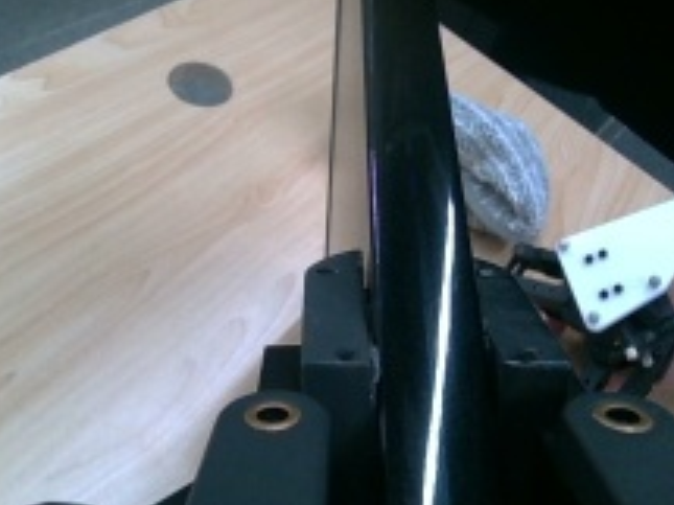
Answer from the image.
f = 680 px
<question>Is the point at (120, 497) in front of the point at (199, 214), as seen from the camera?</question>
<answer>Yes.</answer>
<question>How much distance separates the camera from the point at (161, 243) (metres)? Roughly is fine.</question>
<answer>0.43 meters.</answer>
<question>farther from camera: the point at (42, 86) or the point at (440, 155)?</question>
<answer>The point at (42, 86).</answer>
<question>Check if the point at (173, 236) is closer to camera than the point at (114, 434).</question>
<answer>No.</answer>
<question>If I drew a straight line from the point at (440, 155) to the point at (114, 434), how long would it be (metres)? Roughly is fine.</question>
<answer>0.31 meters.</answer>
<question>Using depth, how far is the point at (42, 86) from the point at (173, 236) (metres)? Roughly is fine.</question>
<answer>0.16 meters.</answer>
